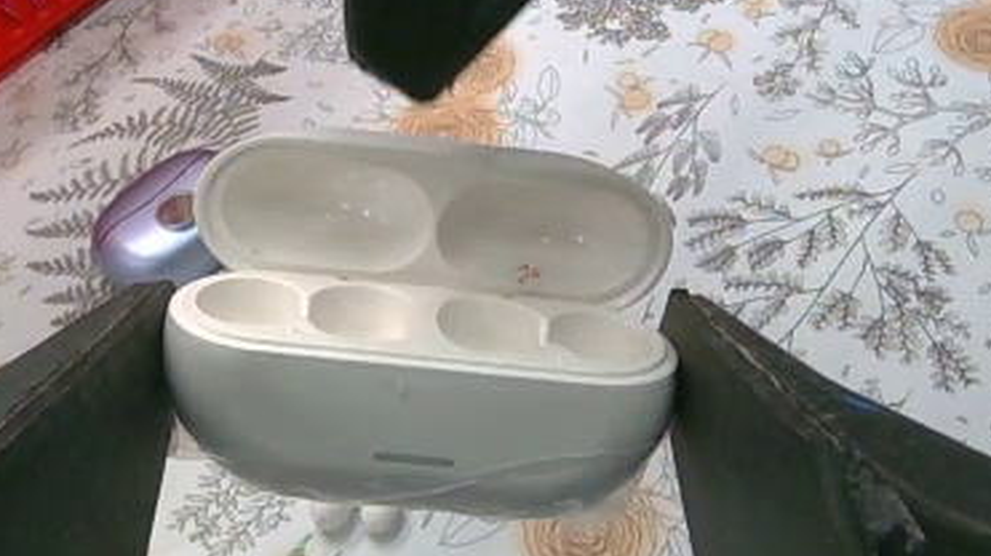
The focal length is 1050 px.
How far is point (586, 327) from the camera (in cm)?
13.8
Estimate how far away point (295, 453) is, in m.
0.129
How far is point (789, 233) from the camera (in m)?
0.368
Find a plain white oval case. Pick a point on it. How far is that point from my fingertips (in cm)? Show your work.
Where the fingertips would meet: pixel (423, 315), depth ~ 14.9 cm
Plain white oval case: pixel (410, 338), depth ~ 12.9 cm
Forward = object depth - fingertip depth = 12.9 - 14.9 = -2.0 cm
Right of the fingertips ~ -0.1 cm
Down from the fingertips ~ 0.0 cm
Straight-line distance = sqrt(forward**2 + right**2 + down**2) = sqrt((-2.0)**2 + (-0.1)**2 + 0.0**2) = 2.0 cm
